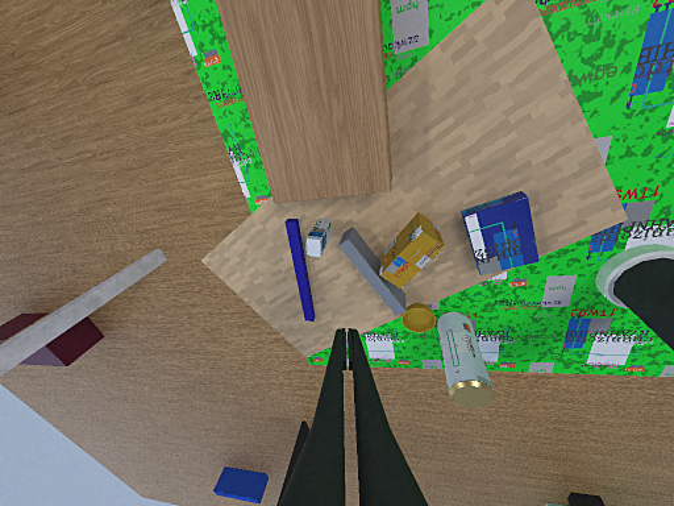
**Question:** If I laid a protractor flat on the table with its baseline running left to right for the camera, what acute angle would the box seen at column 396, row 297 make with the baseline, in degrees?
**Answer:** 51 deg

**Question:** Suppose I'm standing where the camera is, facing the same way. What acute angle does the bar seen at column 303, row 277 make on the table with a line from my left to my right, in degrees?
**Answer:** 85 deg

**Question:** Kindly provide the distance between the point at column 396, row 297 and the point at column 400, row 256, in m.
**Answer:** 0.090 m

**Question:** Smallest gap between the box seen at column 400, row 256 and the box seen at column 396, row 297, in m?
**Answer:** 0.011 m

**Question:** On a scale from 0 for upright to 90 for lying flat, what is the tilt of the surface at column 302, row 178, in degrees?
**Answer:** 90 deg

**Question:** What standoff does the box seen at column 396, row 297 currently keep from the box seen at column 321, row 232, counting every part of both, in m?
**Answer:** 0.019 m

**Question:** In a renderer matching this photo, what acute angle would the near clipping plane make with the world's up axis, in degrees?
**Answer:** 58 deg

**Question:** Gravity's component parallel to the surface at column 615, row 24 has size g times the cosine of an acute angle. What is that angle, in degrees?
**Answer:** 90 deg

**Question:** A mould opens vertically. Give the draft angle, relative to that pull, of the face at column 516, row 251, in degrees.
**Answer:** 90 deg

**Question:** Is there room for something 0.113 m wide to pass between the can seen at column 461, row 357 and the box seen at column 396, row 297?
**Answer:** No

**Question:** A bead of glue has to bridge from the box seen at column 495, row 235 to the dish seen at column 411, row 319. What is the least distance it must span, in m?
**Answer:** 0.098 m

